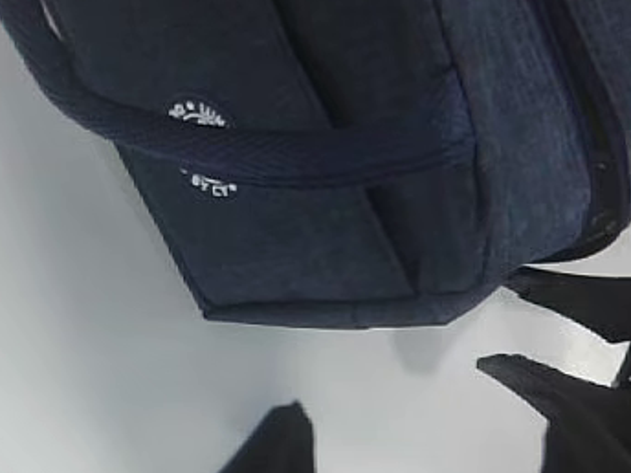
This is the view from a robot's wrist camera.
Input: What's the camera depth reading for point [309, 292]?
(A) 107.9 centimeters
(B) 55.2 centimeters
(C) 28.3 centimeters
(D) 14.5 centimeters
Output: C
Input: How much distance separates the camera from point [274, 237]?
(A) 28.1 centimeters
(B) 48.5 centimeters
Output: A
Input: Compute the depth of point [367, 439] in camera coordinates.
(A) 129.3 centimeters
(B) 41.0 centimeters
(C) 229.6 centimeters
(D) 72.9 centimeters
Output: B
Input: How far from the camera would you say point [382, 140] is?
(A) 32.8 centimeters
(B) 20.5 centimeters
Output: B
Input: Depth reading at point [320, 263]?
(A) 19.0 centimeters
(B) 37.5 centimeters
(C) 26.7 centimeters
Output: C
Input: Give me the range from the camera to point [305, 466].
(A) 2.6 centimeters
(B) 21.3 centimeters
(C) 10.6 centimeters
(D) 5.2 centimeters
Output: C
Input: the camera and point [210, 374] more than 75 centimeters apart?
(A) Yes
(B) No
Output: B
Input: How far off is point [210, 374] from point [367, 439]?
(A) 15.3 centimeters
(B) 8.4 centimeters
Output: B
